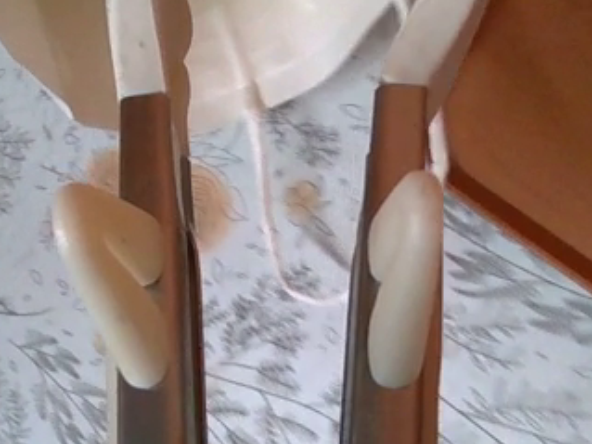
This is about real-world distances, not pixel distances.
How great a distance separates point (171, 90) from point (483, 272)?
7.09 inches

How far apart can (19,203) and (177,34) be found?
25.8cm

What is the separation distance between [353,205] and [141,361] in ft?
0.679

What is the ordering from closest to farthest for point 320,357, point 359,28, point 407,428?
point 407,428 < point 359,28 < point 320,357

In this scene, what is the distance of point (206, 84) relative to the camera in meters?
0.294

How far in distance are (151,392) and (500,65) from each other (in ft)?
0.717

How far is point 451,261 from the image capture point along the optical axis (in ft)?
0.876

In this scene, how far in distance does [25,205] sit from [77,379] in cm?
8.9

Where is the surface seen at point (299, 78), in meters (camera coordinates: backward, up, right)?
(-0.280, 0.053, 0.001)

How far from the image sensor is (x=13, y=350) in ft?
1.102

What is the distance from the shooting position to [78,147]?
0.338 metres

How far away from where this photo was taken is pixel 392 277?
0.080 metres

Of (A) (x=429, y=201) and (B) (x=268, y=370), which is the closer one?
(A) (x=429, y=201)

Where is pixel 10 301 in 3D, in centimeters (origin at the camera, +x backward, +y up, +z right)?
(-34.1, -3.8, -13.9)

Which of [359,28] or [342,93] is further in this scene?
[342,93]

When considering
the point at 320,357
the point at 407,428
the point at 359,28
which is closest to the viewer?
the point at 407,428

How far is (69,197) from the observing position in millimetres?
81

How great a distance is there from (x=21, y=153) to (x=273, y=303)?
15.3 cm

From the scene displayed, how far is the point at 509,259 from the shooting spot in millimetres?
260

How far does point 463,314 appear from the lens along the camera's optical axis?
0.263 metres

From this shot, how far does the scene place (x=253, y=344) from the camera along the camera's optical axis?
0.291 m

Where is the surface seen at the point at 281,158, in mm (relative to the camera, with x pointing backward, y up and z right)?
(-299, 25, -6)

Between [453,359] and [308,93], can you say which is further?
[308,93]
